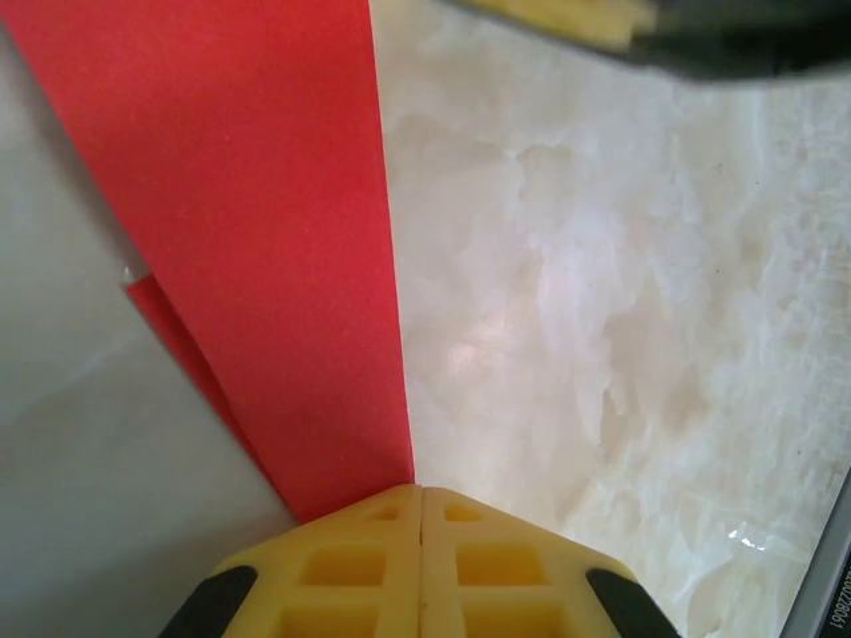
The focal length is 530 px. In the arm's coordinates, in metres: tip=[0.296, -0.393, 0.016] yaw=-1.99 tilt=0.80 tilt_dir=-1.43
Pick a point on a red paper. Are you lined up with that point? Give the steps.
Red paper: pixel (220, 118)
Where the gripper would land, going straight down: (410, 509)
Offset right in the image ≈ -0.034 m
Offset up in the image ≈ 0.062 m
Image right, in the arm's axes = (cos(yaw), sin(yaw)) = (cos(-1.99), sin(-1.99)) = (-0.407, -0.913)
Image up, in the arm's axes = (-sin(yaw), cos(yaw)) = (0.913, -0.407)
Move = offset right · image right + offset up · image up = -0.034 · (-0.407, -0.913) + 0.062 · (0.913, -0.407) = (0.070, 0.006) m
Goal = tip + move = (0.296, -0.393) + (0.070, 0.006) = (0.366, -0.387) m
Distance to move = √(0.070² + 0.006²) = 0.070 m
Lined up (within 0.02 m)? 0.070 ≥ 0.02, so no
